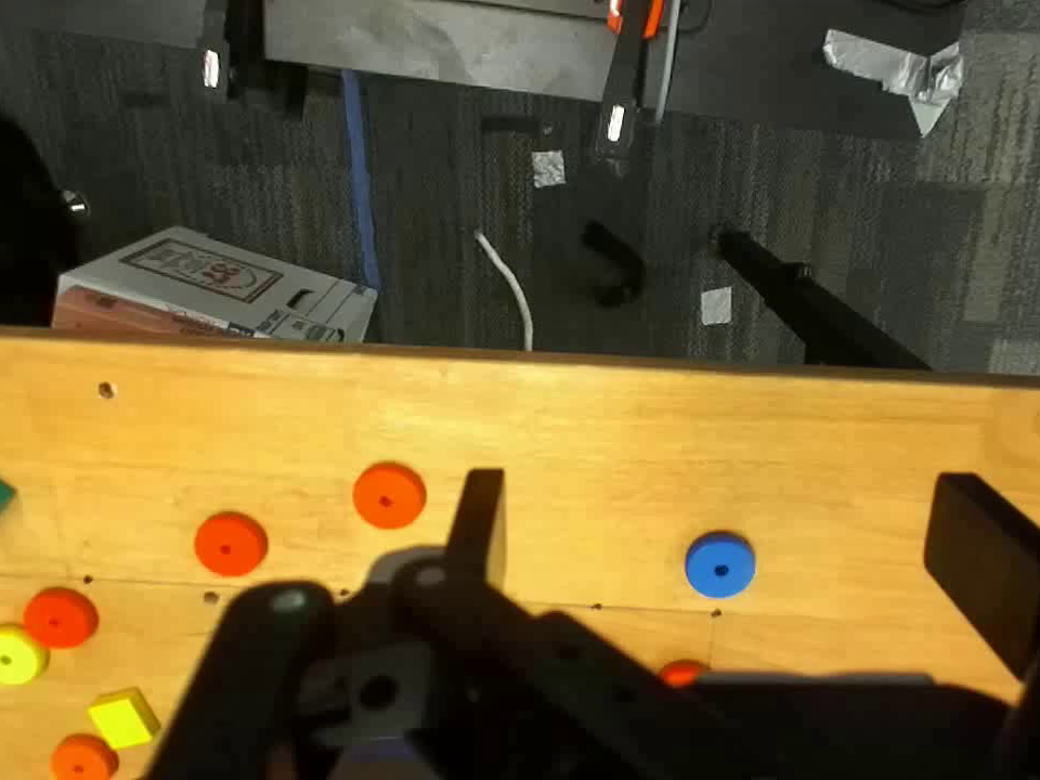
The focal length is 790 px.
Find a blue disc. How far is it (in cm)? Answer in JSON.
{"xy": [719, 564], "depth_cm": 43.0}
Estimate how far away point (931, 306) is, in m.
1.28
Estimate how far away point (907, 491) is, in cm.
42.2
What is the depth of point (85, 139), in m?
1.20
